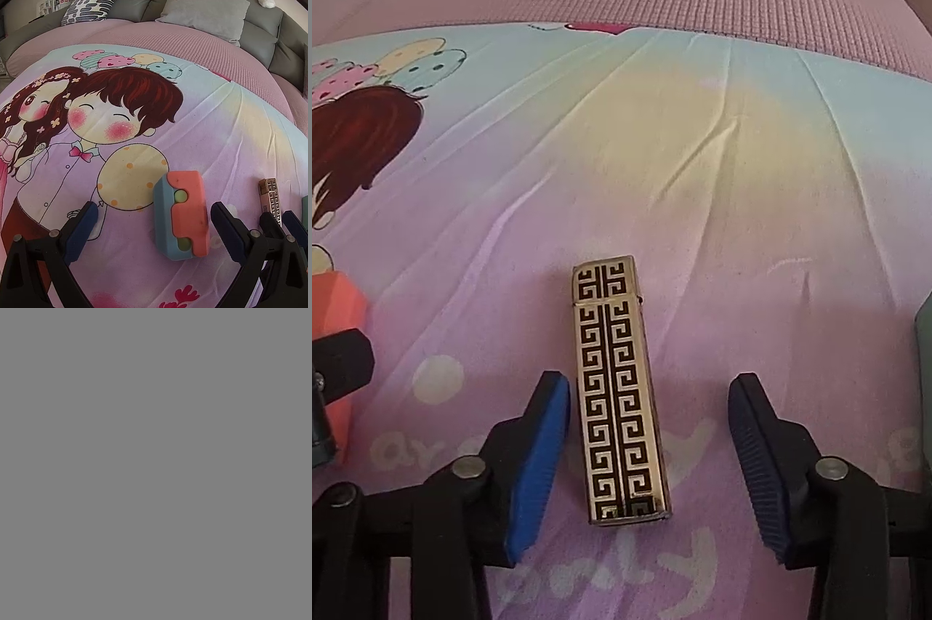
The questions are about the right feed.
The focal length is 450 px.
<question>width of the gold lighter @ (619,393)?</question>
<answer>0.020 m</answer>
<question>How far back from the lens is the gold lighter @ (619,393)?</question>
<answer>0.117 m</answer>
